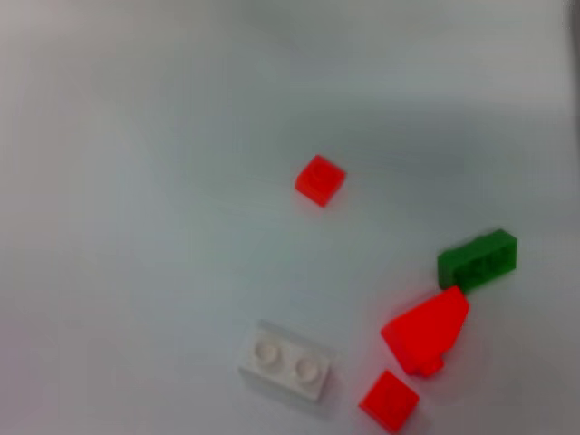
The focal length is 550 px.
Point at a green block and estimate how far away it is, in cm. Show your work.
Location: (478, 258)
Edges: (438, 279), (516, 246)
Span in pixels = √((516 − 438)² + (279 − 246)²) = 85 px
Physical span ≈ 3.4 cm
Depth = focal length × physical span ÷ span in pixels = 550 × 3.4 ÷ 85 = 22.0 cm
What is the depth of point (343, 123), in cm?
25.4
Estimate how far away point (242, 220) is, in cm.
23.0
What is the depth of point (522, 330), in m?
0.22
